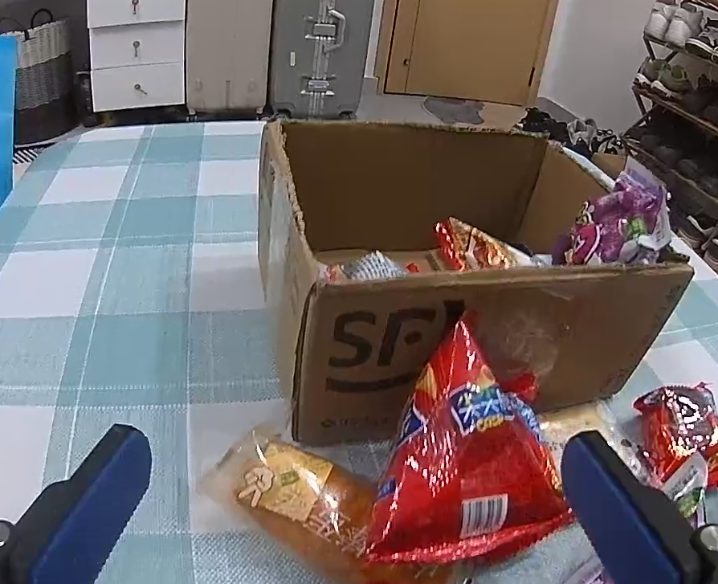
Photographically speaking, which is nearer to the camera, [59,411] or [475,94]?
[59,411]

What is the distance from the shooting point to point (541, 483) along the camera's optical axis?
0.212m

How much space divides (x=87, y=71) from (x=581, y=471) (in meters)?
2.615

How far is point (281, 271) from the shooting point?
0.303 metres

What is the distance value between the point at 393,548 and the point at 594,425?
0.665ft

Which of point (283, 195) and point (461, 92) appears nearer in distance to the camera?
point (283, 195)

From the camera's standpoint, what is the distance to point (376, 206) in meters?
0.434

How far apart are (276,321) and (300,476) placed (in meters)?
0.123

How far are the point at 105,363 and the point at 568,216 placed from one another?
40.1 cm

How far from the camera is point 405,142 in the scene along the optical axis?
0.401 metres

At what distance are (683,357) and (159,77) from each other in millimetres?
2330

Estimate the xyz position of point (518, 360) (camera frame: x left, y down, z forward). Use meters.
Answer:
(-0.096, 0.041, 0.285)

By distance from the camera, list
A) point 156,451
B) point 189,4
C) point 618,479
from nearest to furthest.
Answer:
point 618,479 < point 156,451 < point 189,4

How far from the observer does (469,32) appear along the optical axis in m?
2.850

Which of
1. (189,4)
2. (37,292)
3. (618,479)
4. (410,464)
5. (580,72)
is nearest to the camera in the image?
(618,479)

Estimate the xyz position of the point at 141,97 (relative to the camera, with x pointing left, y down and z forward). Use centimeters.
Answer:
(104.2, -93.1, 208.4)

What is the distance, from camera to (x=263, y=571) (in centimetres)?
23.8

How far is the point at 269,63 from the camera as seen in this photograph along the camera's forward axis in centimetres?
216.9

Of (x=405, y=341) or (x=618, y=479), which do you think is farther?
(x=405, y=341)

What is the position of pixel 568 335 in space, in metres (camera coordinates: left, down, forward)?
(-0.127, 0.027, 0.282)

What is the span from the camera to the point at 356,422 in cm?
29.6

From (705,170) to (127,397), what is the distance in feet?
7.944

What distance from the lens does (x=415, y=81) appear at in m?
2.986
